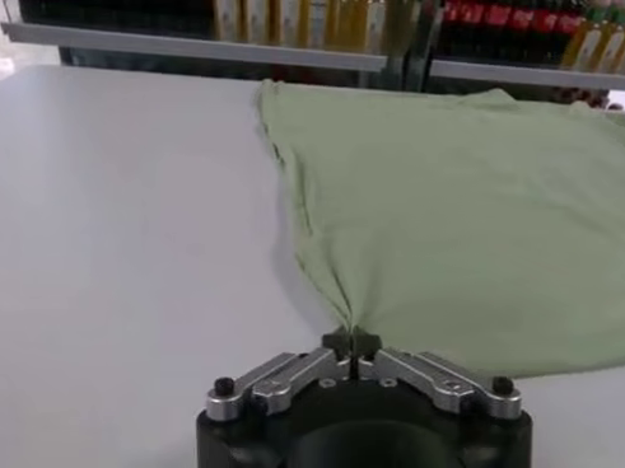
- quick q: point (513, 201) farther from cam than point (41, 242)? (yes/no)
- Yes.
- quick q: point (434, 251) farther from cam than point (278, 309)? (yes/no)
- Yes.
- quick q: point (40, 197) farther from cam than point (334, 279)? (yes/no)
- Yes.
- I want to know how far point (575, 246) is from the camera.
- Roughly 325 mm.
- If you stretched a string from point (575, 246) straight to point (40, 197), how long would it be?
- Best guess: 414 mm.
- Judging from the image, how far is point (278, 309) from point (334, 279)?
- About 42 mm apart.
